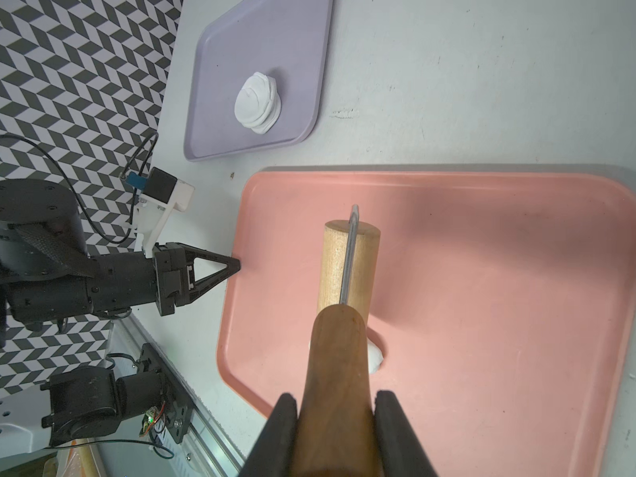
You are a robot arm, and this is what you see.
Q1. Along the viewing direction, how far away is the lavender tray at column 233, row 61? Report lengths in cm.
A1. 45.6 centimetres

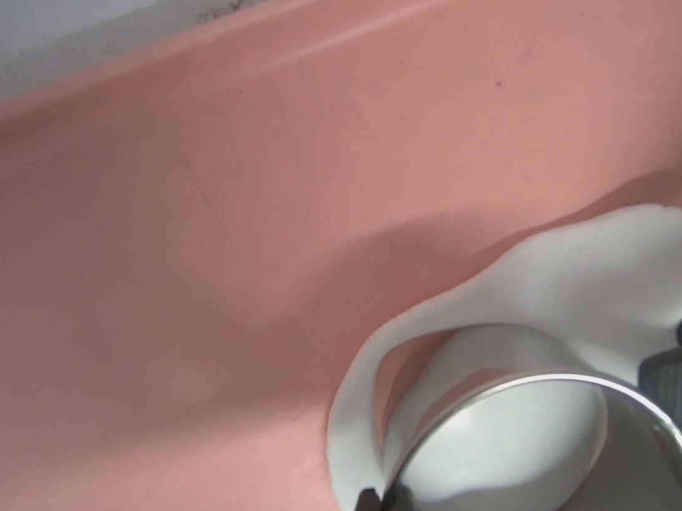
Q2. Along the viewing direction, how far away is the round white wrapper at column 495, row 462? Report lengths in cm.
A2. 11.5 centimetres

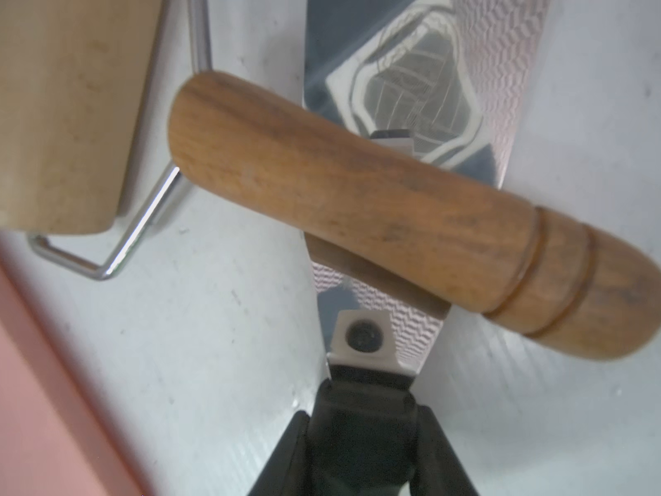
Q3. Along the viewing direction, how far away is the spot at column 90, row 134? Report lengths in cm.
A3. 8.5 centimetres

